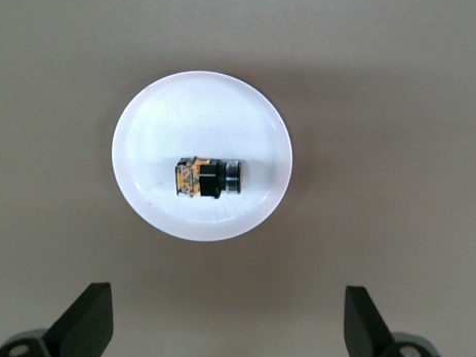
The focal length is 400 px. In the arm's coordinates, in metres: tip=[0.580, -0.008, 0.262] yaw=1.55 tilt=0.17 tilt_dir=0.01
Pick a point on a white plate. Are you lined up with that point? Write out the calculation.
White plate: at (208, 114)
Going straight down, the gripper lands at: (243, 136)
Offset right in the picture: about -0.036 m
Offset up in the picture: about 0.024 m
Picture right, in the arm's axes = (cos(yaw), sin(yaw)) = (cos(1.55), sin(1.55)) = (0.021, 1.000)
Picture up, in the arm's axes = (-sin(yaw), cos(yaw)) = (-1.000, 0.021)
Move = offset right * picture right + offset up * picture up = -0.036 * (0.021, 1.000) + 0.024 * (-1.000, 0.021) = (-0.025, -0.035) m
New position = tip + move = (0.580, -0.008) + (-0.025, -0.035) = (0.555, -0.043) m
Length of the move = sqrt((-0.025)^2 + (-0.035)^2) = 0.043 m
Lined up (within 0.02 m)? 0.043 >= 0.02, so no
